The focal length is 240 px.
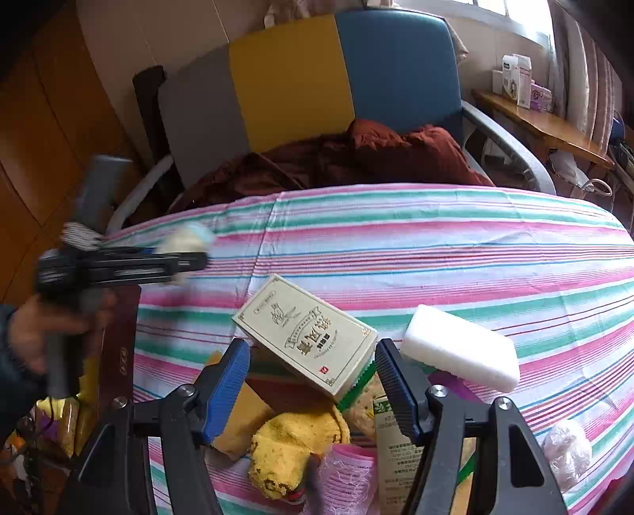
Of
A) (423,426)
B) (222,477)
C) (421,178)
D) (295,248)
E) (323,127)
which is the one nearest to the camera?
(423,426)

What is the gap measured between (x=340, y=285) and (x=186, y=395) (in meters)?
0.187

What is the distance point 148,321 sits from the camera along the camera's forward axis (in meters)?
0.264

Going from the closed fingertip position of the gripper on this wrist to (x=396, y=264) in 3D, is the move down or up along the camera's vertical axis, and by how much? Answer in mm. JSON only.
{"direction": "up", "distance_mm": 49}

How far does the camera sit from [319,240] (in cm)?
28.1

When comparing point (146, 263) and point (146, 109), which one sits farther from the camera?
point (146, 109)

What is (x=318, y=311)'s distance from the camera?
0.171 metres

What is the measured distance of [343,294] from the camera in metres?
0.234

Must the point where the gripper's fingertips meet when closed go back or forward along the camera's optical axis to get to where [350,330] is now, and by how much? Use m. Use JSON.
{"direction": "forward", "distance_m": 0.029}

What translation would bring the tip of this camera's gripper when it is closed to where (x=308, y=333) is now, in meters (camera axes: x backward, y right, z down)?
(-0.033, -0.003, 0.002)

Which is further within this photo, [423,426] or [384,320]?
[384,320]

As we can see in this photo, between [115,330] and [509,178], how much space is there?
1470mm

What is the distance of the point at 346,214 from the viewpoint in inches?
11.81

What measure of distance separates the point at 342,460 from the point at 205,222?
0.370m

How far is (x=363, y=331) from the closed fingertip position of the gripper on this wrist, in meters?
0.043

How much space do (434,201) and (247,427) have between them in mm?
323

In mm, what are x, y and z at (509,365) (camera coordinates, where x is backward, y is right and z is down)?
(-122, 141, 63)

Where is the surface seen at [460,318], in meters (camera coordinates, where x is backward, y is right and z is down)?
(-0.192, 0.137, 0.038)

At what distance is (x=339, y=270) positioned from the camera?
251 mm

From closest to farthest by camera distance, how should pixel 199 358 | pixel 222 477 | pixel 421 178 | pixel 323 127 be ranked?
pixel 222 477 < pixel 199 358 < pixel 421 178 < pixel 323 127

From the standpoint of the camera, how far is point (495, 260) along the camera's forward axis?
0.214 m

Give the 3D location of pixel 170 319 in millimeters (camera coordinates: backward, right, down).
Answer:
(-258, -170, 51)

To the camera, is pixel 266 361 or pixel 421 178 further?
pixel 421 178

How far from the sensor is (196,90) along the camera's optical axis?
0.635 m

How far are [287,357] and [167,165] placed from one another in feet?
3.384

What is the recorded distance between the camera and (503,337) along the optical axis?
15.2 centimetres

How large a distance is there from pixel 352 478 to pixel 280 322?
11.5 cm
